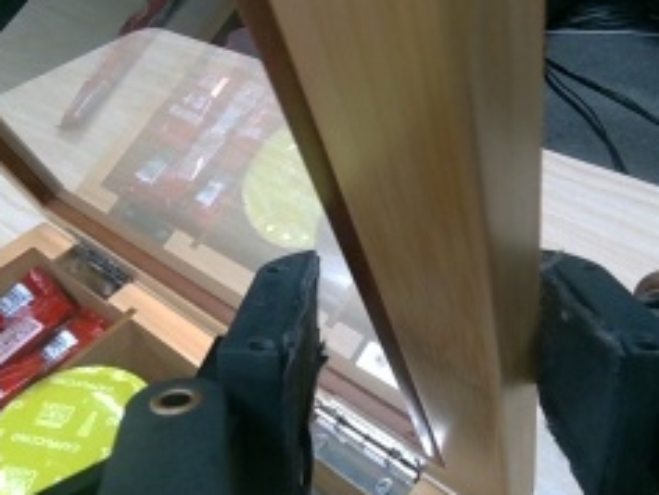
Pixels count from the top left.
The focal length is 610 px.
Depth-wise, which is further back, the surface at 568,298 or the surface at 657,20?
A) the surface at 657,20
B) the surface at 568,298
Answer: A)
quick q: the surface at 262,396 farther from cam than the surface at 549,476?
A) No
B) Yes
Answer: A)
Is the surface at 504,268 at less than 0.09 meters from the camera?
A) Yes
B) No
Answer: A)
The surface at 549,476 is how far from the surface at 568,298?
A) 0.185 meters
B) 0.298 meters
Answer: A)
Estimate the camera's range to the surface at 23,360.
A) 0.423 meters
B) 0.807 meters
C) 0.222 meters
Answer: C)
If you measured straight from the surface at 657,20 to the surface at 504,268 with a ruler, what would you get?
A) 2.161 meters
B) 3.207 meters
Answer: A)
